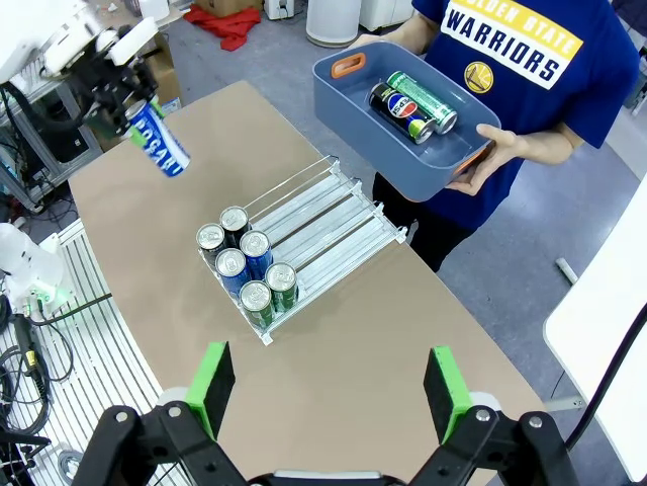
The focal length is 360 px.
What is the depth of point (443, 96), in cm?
56.6
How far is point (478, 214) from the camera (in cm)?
83.8
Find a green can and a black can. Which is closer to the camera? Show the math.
Green can: pixel (446, 116), depth ≈ 54.2 cm
Black can: pixel (235, 222), depth ≈ 64.9 cm
Depths: 54.2 < 64.9
Closer: green can
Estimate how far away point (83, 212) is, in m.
0.781
